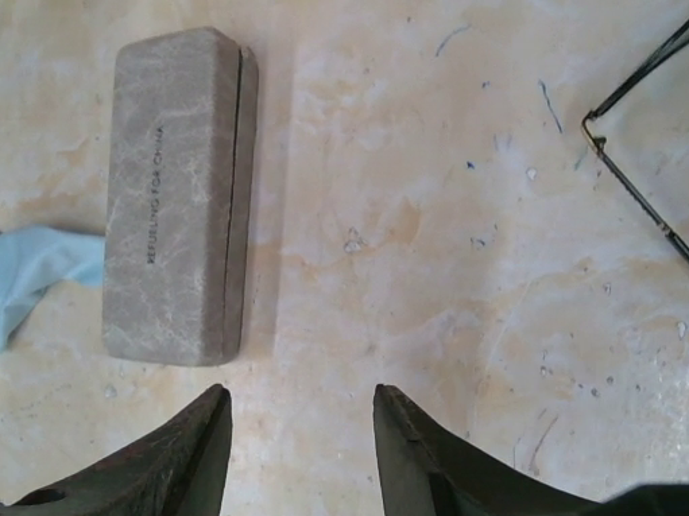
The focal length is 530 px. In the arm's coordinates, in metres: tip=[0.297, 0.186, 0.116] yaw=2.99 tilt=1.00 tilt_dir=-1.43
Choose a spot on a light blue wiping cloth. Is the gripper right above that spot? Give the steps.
Light blue wiping cloth: pixel (19, 263)
Spot straight below the gripper: (398, 379)
Gap right in the image: about -0.223 m
Gap up in the image: about 0.064 m
Image right, in the arm's axes = (cos(yaw), sin(yaw)) = (cos(2.99), sin(2.99)) = (-0.989, 0.151)
Image up, in the arm's axes = (-sin(yaw), cos(yaw)) = (-0.151, -0.989)
Move = gap right * image right + gap up * image up = -0.223 * (-0.989, 0.151) + 0.064 * (-0.151, -0.989) = (0.211, -0.097) m
Target = tip + move = (0.297, 0.186) + (0.211, -0.097) = (0.508, 0.089) m
Distance to move = sqrt(0.211^2 + (-0.097)^2) = 0.232 m
Lined up (within 0.02 m)? 0.232 >= 0.02, so no
